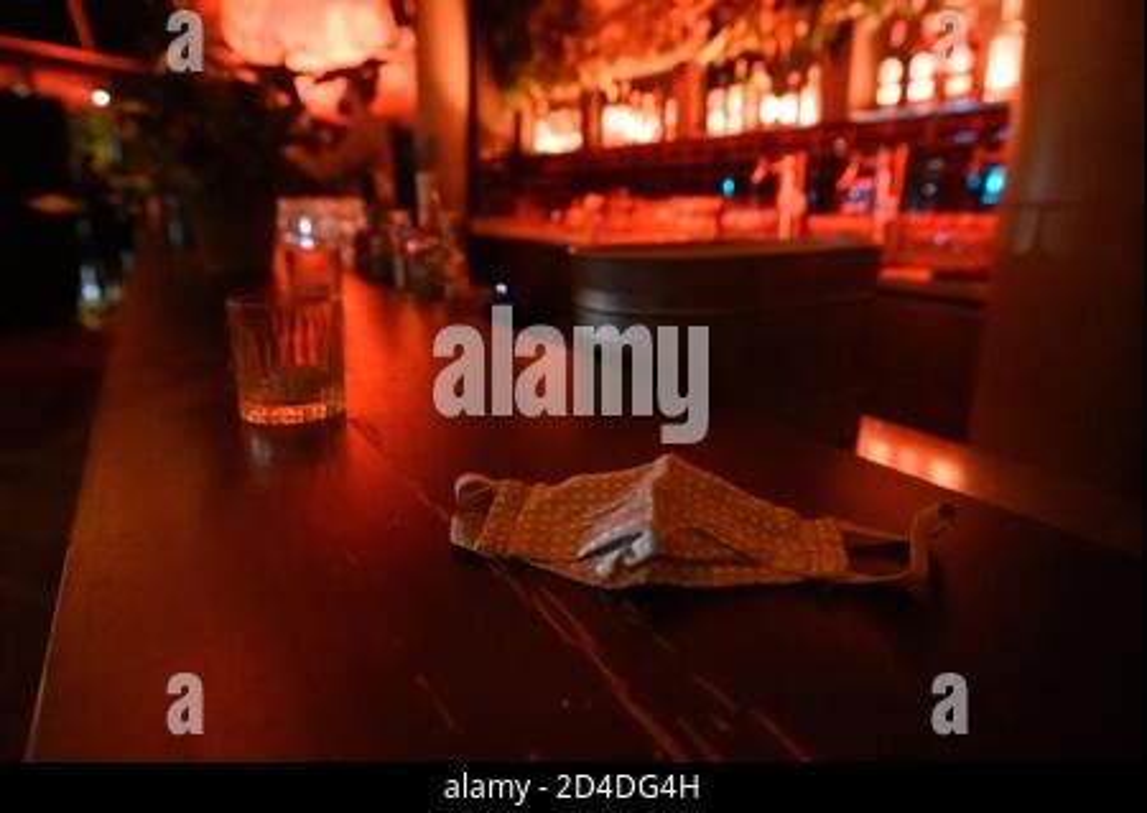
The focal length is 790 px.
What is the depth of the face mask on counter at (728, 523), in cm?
45.9
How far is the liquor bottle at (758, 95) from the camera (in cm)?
314.8
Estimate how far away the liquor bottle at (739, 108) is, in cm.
322.7
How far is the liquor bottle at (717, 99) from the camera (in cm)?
331.4
